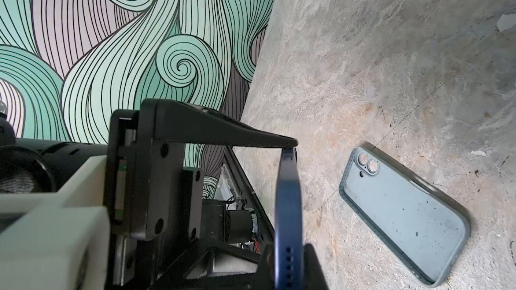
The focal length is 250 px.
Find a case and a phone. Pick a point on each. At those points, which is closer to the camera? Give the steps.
Case: pixel (405, 216), depth ≈ 26.7 cm
Phone: pixel (288, 216), depth ≈ 6.8 cm
Comparison: 6.8 < 26.7
Closer: phone
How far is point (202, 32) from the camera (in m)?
0.672
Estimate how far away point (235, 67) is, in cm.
74.1
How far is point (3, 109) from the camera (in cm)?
54.5
